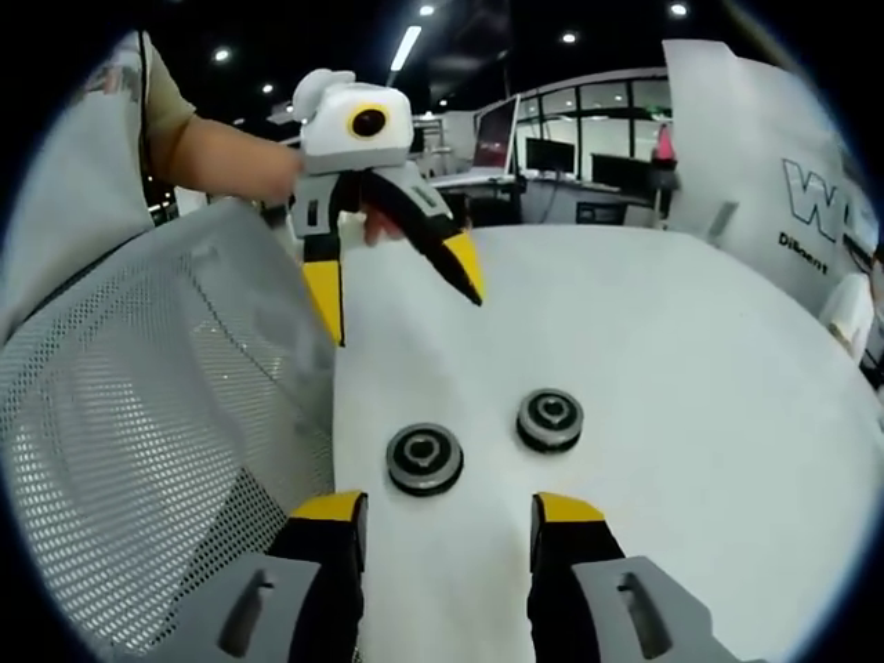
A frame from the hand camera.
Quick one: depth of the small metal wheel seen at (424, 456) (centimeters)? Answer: 15.0
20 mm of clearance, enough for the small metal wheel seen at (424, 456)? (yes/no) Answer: no
